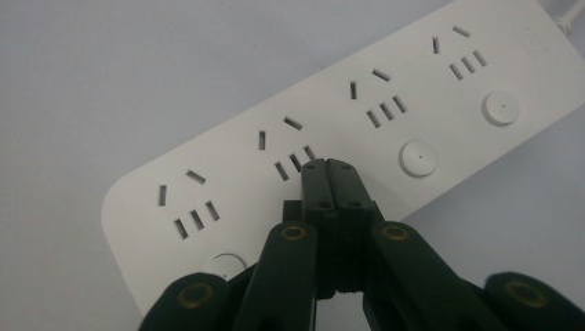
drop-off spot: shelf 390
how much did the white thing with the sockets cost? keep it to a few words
can't tell from the photo
depth from camera for the strip located at (387, 116)
Give it in centimetres. Just the number.
11.9
Between the point at (467, 130) and the point at (363, 258), which is at greater depth?
point at (467, 130)
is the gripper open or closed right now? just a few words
it's closed
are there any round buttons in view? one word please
yes
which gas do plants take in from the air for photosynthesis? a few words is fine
carbon dioxide
The point at (28, 142) is how far from the camera (centimetres)? Just the number.
14.4
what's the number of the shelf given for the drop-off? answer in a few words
shelf 390
Taking depth into account, what's the distance between the point at (454, 98) and the strip located at (387, 116) (centimetres)? Just the number.
3.0
